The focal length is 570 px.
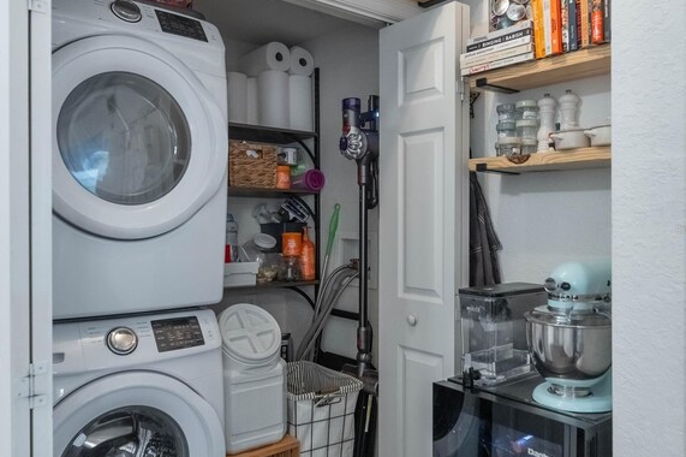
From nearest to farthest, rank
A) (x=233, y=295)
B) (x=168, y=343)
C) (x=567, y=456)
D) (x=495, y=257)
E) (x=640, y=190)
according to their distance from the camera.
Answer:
1. (x=640, y=190)
2. (x=567, y=456)
3. (x=168, y=343)
4. (x=495, y=257)
5. (x=233, y=295)

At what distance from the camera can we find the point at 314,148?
3.29m

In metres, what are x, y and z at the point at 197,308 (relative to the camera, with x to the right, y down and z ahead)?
(-0.53, 0.29, 2.09)

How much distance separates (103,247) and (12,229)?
0.50 metres

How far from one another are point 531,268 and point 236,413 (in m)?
1.21

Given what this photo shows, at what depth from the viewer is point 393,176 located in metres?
2.34

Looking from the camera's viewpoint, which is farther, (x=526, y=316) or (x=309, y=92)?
(x=309, y=92)

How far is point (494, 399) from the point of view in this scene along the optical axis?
1661mm

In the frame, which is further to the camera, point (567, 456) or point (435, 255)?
point (435, 255)

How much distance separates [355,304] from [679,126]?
2.13 metres

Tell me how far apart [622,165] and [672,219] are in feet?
0.49

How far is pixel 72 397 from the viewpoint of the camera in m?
1.64

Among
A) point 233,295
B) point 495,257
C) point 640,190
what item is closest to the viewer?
point 640,190

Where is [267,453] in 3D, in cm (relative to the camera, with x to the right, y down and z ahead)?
(-29, 86, 218)

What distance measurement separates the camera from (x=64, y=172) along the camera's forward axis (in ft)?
5.43

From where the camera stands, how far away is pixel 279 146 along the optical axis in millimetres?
3142

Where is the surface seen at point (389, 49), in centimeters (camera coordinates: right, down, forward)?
(19, -73, 235)

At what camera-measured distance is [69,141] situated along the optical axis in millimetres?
1731

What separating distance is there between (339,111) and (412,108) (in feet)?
3.04

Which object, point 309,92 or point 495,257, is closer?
point 495,257

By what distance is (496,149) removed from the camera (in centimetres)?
203

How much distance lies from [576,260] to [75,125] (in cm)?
170

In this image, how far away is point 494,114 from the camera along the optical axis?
2.22m
